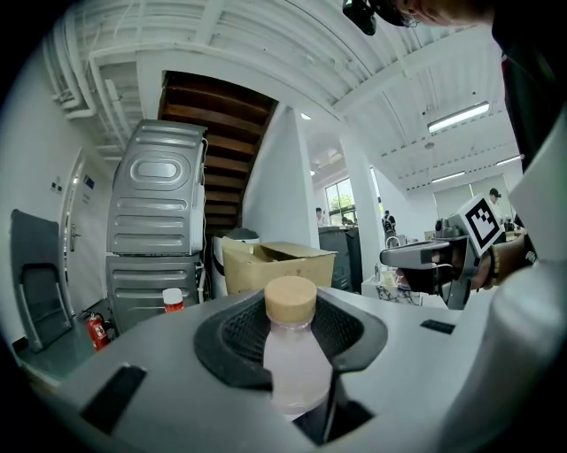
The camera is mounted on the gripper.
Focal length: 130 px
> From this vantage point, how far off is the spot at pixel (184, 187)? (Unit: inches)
about 24.4in
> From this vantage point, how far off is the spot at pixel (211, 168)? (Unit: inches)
about 59.9in
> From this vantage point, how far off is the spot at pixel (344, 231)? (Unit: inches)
about 57.6in
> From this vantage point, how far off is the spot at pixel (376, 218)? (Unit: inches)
about 52.1in
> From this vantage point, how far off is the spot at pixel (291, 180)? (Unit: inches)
about 48.1in
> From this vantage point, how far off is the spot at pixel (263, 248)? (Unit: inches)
about 42.3in
